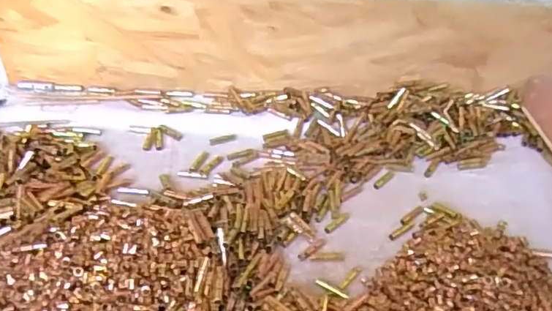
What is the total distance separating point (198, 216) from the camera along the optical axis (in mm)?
605

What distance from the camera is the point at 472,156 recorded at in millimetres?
776

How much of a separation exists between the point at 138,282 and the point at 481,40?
1.965ft

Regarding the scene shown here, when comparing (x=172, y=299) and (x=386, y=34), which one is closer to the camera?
(x=172, y=299)

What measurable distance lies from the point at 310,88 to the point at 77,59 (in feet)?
1.194

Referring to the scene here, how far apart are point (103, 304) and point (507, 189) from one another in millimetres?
552

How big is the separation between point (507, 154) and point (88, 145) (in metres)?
0.616

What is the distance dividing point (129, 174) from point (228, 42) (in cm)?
24.2

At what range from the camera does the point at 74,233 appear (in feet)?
1.925

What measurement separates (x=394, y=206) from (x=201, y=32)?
14.74 inches

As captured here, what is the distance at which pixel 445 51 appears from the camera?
79.4 cm

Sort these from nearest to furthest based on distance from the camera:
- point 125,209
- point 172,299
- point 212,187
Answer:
1. point 172,299
2. point 125,209
3. point 212,187

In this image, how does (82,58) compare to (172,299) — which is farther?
(82,58)

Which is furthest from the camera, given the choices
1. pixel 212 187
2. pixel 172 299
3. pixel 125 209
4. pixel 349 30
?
pixel 349 30

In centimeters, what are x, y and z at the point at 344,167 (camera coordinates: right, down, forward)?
(9.9, 1.7, 74.0)

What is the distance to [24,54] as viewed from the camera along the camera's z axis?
0.783 meters

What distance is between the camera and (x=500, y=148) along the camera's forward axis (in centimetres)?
77.8

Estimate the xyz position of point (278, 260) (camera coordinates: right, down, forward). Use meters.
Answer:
(0.003, 0.125, 0.607)

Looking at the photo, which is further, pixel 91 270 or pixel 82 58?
pixel 82 58

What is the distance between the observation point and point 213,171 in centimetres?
72.1

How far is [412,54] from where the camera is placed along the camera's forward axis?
31.42 inches

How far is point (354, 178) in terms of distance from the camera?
0.734 meters

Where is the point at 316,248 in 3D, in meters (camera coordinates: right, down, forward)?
(0.050, 0.114, 0.627)
